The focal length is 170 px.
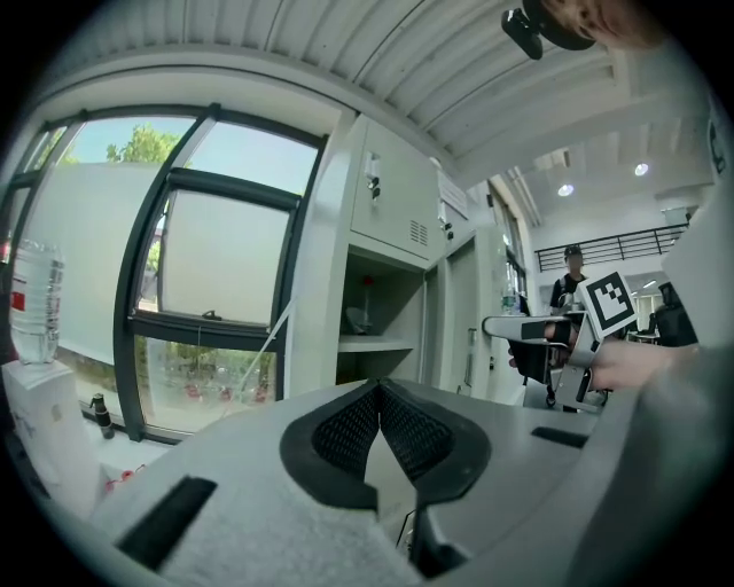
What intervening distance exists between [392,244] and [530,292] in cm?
592.9

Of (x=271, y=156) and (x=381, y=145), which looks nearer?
(x=381, y=145)

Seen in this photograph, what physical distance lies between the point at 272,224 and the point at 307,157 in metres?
0.595

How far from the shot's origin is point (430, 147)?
3.950ft

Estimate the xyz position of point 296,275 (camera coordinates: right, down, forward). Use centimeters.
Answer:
(-37.9, -9.3, 84.8)

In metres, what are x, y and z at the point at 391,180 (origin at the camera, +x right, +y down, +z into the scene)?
(0.059, -0.315, 0.429)

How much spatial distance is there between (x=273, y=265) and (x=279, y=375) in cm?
62.7

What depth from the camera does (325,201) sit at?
0.496 metres

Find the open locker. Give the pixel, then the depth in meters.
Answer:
(379, 333), 0.639 meters

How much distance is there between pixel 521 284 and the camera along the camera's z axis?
3.839 metres

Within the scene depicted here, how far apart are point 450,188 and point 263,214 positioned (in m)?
1.034

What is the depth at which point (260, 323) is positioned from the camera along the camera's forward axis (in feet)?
2.950

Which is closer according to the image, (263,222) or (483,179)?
(263,222)

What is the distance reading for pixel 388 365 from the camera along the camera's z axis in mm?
574

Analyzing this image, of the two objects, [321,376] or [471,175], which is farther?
[471,175]

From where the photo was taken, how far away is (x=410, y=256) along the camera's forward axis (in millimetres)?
436

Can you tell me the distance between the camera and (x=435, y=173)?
21.91 inches

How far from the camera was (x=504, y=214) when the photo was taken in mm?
3719
